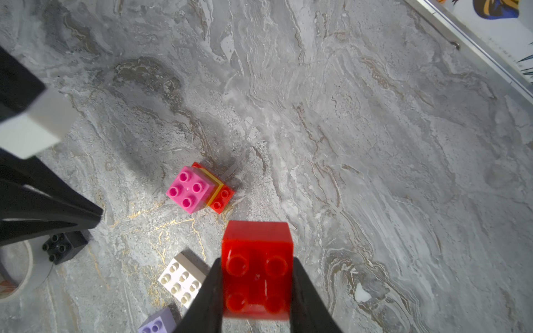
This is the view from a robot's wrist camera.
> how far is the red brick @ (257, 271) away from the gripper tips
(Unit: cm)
Around 1.5 cm to the red brick @ (257, 271).
